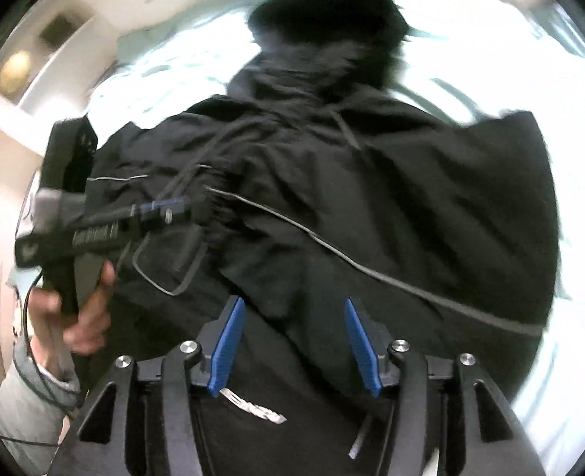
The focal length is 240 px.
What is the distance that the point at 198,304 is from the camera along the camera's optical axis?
23.8 centimetres

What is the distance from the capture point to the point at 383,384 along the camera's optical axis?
0.062 m

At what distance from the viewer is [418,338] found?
0.499 feet

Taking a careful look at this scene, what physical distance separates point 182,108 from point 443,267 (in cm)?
47.3

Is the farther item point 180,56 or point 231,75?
point 180,56

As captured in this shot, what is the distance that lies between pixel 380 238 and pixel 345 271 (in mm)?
40

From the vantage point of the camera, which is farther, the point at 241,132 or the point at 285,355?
the point at 241,132

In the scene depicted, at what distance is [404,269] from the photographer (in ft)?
0.579

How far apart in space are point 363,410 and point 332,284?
0.391ft

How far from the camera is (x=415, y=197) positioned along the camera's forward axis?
179mm

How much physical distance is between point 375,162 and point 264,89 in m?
0.186

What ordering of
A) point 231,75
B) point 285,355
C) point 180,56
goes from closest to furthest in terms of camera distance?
point 285,355
point 231,75
point 180,56

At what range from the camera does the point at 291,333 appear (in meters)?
0.194

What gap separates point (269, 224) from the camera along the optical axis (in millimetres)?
228

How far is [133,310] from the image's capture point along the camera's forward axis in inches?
10.28

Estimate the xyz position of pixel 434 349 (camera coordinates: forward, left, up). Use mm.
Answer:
(147, -113, -88)

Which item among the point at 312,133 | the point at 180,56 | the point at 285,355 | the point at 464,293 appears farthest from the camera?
the point at 180,56

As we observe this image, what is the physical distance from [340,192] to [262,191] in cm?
8.2

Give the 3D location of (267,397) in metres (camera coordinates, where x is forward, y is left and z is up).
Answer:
(0.181, 0.024, -0.147)

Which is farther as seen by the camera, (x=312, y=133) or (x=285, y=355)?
(x=312, y=133)

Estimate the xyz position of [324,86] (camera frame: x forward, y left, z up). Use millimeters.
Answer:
(242, -38, 184)

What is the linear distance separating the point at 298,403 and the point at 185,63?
27.34 inches

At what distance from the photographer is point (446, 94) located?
0.709 ft
